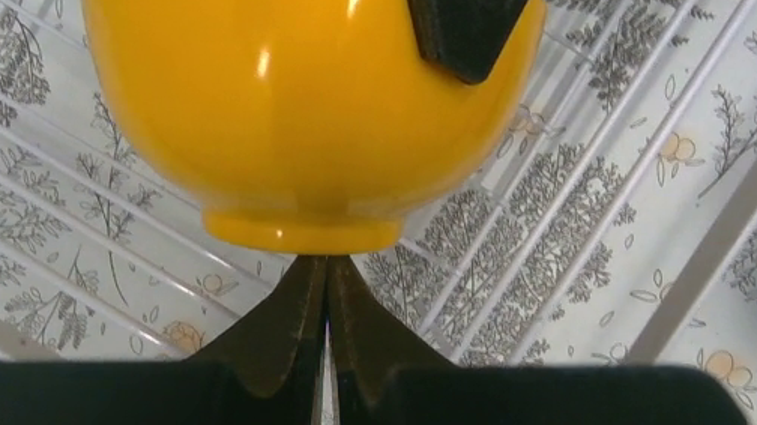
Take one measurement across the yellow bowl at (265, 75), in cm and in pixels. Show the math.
Physical size ≈ 8.8 cm
Edge pixels: (101, 82), (512, 115)
Apparent size = sqrt((512 - 101)^2 + (115 - 82)^2) = 412 px
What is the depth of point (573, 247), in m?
0.24
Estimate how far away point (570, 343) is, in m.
0.24
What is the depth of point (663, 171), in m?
0.23
